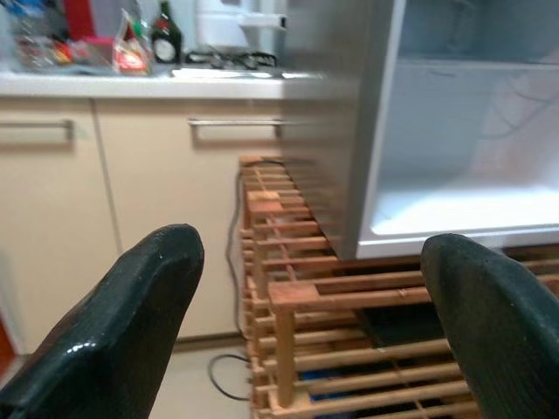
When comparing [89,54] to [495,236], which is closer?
[495,236]

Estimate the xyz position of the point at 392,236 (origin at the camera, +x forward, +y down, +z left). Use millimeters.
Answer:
(430, 32, -135)

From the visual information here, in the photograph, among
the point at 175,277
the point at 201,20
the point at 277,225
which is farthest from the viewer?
the point at 201,20

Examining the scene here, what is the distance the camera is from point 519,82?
572 millimetres

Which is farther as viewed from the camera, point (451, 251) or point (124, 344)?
point (451, 251)

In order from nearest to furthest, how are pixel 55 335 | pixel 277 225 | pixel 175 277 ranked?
pixel 55 335, pixel 175 277, pixel 277 225

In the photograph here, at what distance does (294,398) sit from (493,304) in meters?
0.438

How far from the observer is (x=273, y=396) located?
1.496ft

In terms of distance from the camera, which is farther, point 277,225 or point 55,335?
point 277,225

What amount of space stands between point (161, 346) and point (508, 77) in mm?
673

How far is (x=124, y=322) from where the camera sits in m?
0.061

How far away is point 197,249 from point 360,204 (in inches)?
13.02

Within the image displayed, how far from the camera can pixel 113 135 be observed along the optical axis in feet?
2.339

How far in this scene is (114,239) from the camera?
81.5cm

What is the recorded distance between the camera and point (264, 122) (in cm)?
75.5

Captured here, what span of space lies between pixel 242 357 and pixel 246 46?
2.876 ft

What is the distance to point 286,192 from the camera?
613 millimetres

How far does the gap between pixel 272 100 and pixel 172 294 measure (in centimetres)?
70.8

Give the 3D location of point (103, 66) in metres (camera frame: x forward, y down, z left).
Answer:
(0.751, -0.307, 0.376)

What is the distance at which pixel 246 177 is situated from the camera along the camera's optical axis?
72.9 cm

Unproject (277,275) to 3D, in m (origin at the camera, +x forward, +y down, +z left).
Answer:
(0.446, 0.081, 0.004)

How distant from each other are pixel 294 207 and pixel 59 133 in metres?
0.491

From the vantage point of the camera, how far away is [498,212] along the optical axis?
50.4cm
